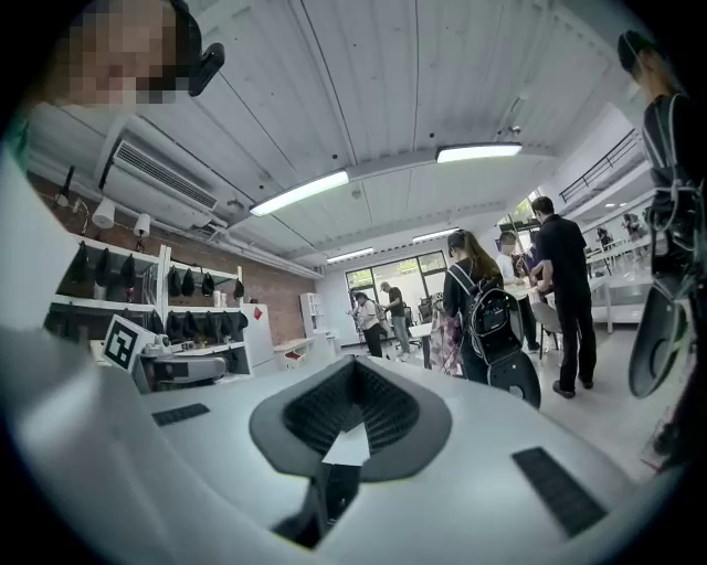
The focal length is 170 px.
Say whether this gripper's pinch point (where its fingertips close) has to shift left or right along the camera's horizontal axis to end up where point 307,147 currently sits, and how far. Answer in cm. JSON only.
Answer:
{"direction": "left", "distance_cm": 52.0}

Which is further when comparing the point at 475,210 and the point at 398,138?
the point at 475,210

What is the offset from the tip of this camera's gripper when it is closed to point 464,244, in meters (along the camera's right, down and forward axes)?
(0.764, -0.283, 0.931)

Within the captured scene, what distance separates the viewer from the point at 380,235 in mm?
3867

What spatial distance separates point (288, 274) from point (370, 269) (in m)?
2.422

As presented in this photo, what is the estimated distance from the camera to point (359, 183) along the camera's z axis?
2290 millimetres

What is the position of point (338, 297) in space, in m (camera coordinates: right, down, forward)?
(-0.547, 0.628, 5.132)

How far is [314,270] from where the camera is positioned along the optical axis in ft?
17.404

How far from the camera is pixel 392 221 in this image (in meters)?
3.685

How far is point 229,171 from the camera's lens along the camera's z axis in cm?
147.9

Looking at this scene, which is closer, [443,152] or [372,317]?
[443,152]

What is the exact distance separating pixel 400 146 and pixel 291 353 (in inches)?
149.47

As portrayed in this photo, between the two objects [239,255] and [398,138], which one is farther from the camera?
[239,255]

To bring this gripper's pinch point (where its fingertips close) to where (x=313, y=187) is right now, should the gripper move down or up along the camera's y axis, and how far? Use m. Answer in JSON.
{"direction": "up", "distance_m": 1.025}

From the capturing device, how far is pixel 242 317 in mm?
1854

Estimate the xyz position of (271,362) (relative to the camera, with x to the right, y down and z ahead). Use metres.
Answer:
(-1.319, 1.327, 2.263)

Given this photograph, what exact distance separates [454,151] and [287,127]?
1.707m

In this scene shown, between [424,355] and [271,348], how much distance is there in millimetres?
2401

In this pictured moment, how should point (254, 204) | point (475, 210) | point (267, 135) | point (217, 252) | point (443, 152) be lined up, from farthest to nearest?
point (475, 210), point (217, 252), point (254, 204), point (443, 152), point (267, 135)

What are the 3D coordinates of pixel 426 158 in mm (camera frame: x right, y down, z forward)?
(862, -1453, 1693)

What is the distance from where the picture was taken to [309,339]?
3.832 metres

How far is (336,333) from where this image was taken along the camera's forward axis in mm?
4955

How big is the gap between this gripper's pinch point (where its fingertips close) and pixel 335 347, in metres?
5.207

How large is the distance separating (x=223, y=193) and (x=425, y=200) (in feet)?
11.214

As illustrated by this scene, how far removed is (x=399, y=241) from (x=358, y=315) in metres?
2.528

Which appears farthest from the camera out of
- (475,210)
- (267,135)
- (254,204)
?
(475,210)

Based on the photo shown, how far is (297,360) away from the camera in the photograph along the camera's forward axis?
2.780m
